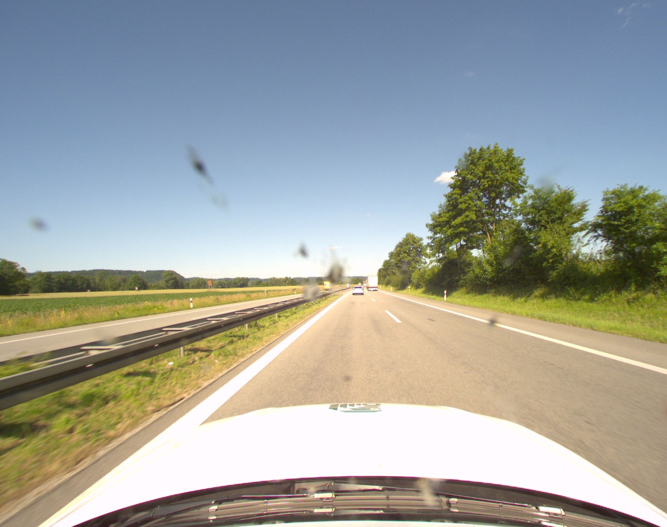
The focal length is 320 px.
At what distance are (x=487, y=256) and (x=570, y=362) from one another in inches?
919

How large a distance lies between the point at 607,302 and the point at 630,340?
7955 millimetres

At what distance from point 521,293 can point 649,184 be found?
1070cm

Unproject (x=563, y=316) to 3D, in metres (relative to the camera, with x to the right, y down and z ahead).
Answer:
(9.77, 2.21, 12.79)

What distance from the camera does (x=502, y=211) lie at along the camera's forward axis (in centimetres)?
3413

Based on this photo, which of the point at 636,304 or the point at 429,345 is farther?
the point at 636,304

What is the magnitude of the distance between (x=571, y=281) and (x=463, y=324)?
1112cm

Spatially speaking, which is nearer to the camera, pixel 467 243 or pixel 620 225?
pixel 620 225

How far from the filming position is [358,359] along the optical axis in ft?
21.0

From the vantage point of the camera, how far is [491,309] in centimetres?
1867

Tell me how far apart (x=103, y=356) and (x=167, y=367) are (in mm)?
1646

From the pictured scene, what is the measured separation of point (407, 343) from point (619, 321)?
7789 mm

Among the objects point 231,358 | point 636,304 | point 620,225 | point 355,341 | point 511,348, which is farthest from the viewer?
point 620,225

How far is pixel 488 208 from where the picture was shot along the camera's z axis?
3244 centimetres

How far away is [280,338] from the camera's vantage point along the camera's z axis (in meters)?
9.23

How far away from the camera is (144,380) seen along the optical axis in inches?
193

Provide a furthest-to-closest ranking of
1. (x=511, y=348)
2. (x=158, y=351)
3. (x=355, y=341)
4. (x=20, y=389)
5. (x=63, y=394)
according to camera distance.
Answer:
(x=355, y=341)
(x=511, y=348)
(x=158, y=351)
(x=63, y=394)
(x=20, y=389)

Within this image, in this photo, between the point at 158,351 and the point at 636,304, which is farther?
the point at 636,304

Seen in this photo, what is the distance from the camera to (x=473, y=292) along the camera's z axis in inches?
1202

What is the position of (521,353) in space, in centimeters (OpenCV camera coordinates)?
(410, 194, 657)

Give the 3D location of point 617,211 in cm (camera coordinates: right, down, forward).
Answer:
(1275, -229, 1366)

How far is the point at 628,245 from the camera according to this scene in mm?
13616

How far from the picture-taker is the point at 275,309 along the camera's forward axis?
13322 millimetres
